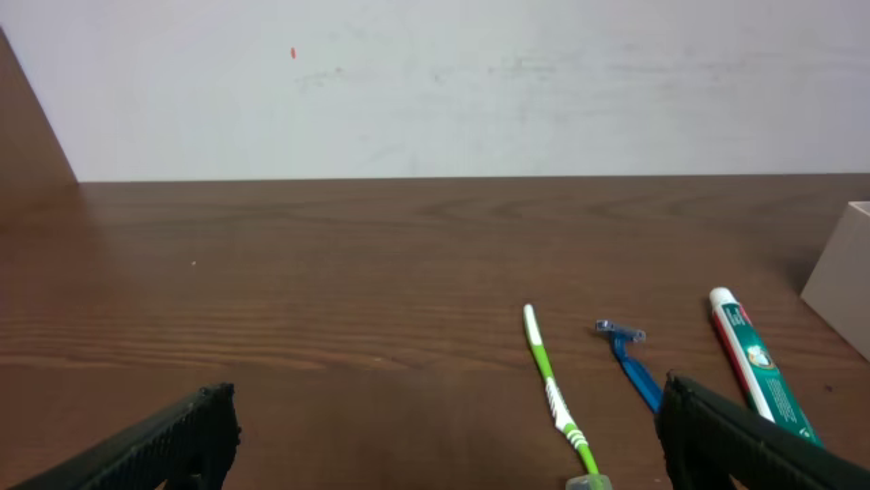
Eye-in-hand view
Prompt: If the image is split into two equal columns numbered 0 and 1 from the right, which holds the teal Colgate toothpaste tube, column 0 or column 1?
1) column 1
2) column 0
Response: 2

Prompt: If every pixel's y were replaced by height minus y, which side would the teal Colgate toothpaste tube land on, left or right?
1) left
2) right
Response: 2

